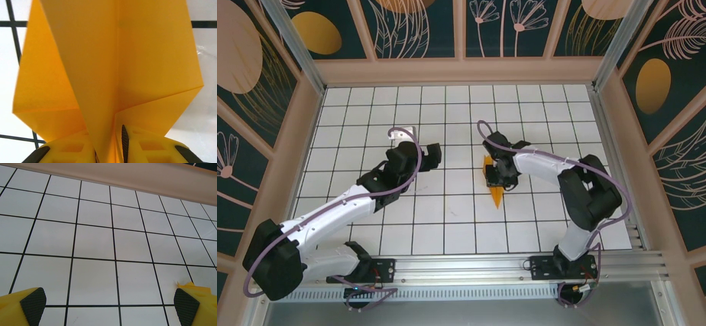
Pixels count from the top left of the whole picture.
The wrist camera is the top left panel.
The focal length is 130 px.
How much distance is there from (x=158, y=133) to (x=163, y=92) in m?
0.033

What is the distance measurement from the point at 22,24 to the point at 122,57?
2.84 inches

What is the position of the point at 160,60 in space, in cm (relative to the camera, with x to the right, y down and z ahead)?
(3.3, -1.4, 8.3)

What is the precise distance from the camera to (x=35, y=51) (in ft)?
0.257

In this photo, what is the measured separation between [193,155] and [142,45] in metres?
0.061

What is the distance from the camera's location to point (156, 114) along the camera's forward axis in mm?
94

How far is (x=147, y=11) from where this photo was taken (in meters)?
0.075

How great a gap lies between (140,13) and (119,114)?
0.214ft

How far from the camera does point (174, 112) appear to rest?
93 mm

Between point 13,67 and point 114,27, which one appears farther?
point 13,67

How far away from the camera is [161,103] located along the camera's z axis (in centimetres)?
9.1

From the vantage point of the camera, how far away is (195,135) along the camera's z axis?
0.319 ft

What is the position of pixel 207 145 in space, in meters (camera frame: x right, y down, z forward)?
(0.074, 0.046, 0.098)

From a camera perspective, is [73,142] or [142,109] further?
[142,109]

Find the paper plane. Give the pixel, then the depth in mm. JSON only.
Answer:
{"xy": [112, 68], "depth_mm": 78}

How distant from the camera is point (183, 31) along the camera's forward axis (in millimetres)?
76

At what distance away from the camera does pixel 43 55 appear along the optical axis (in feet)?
0.259
